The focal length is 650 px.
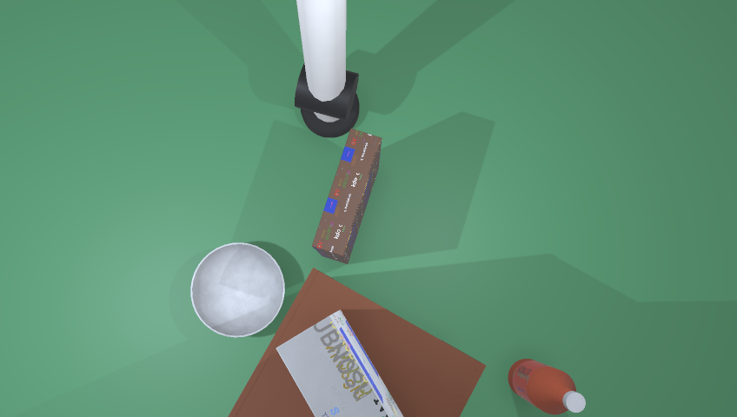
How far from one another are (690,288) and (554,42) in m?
0.582

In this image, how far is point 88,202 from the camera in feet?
4.374

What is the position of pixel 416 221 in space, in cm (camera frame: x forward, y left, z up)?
(133.2, -9.9, -2.6)

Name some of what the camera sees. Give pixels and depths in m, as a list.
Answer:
- box [348, 196]: 1.063 m
- bowl [237, 289]: 1.307 m
- bottle [545, 387]: 1.080 m

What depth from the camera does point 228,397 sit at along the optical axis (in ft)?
4.209

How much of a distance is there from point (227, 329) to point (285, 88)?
0.510m

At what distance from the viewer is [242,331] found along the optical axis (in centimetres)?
125.7

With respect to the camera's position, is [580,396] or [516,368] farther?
[516,368]

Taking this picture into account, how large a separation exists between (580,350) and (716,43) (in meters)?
0.717

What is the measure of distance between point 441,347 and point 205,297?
59.2 cm

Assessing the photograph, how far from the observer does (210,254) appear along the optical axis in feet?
4.125

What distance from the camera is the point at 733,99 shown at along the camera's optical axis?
1371mm

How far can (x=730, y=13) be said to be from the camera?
4.584ft

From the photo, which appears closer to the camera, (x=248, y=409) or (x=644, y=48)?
(x=248, y=409)

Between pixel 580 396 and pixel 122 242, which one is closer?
pixel 580 396

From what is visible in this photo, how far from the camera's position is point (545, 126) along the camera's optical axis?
4.465ft

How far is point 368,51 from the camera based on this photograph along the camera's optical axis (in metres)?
1.380

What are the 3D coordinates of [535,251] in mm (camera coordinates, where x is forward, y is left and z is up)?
(1326, -341, -88)
